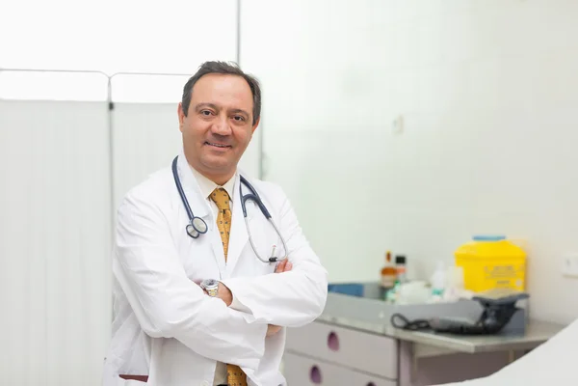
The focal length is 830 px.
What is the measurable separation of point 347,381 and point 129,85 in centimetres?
153

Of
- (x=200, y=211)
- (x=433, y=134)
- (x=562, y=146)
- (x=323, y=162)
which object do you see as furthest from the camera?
(x=323, y=162)

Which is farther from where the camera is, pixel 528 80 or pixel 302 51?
pixel 302 51

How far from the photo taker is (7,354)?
317 centimetres

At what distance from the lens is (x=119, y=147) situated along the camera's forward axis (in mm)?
3285

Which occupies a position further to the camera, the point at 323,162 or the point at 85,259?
the point at 323,162

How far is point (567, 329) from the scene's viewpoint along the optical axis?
8.32ft

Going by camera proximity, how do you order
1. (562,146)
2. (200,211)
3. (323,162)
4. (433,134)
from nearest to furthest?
(200,211), (562,146), (433,134), (323,162)

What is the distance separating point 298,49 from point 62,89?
1.73 m

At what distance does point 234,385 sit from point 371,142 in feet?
8.17

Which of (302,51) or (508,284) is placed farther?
(302,51)

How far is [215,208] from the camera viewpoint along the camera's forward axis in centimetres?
195

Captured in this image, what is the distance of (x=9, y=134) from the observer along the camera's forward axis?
3154 mm

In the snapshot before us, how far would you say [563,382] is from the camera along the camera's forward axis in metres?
2.20

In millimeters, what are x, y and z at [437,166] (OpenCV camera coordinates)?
(676, -120, 3758)

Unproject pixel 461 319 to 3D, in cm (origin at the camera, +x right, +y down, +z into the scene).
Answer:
(61, 45, 294)

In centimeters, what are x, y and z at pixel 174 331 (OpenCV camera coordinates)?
(-24, 29, 172)

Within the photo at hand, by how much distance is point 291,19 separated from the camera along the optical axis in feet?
15.6

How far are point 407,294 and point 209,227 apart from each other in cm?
179

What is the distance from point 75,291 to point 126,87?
0.88 metres

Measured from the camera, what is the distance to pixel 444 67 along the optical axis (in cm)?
372

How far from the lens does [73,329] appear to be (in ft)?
10.7

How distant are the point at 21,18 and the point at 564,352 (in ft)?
10.7
